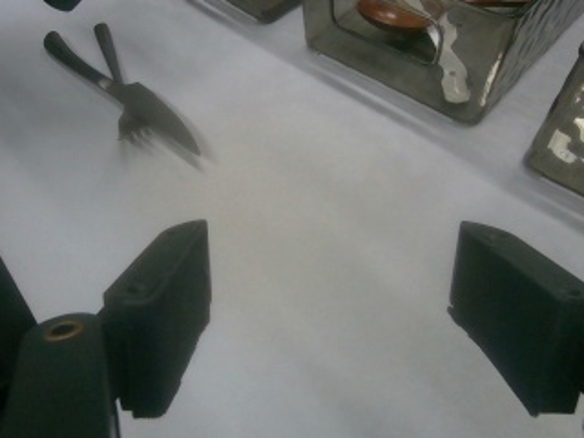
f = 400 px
Which of the spot at (x=247, y=375) and the knife at (x=156, y=110) is the camera farther from?
the knife at (x=156, y=110)

What depth does the camera see the fork at (x=134, y=123) at? Say it as you would aloud.
twenty-nine centimetres

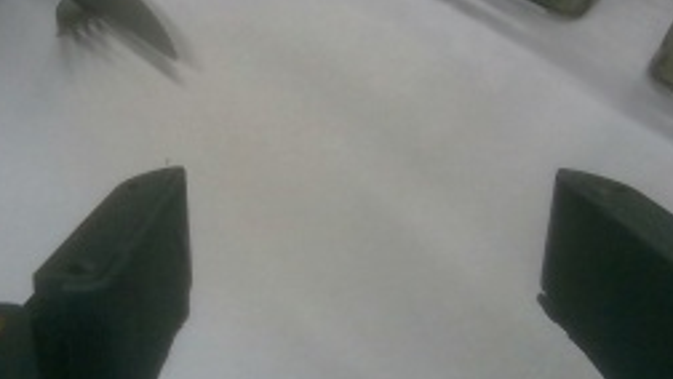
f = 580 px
Which of the spot at (x=353, y=257) and the knife at (x=116, y=6) is the camera farther from?
the knife at (x=116, y=6)

What depth does the camera see the spot at (x=265, y=246) at? Say it as you would aloud.
twenty-two centimetres

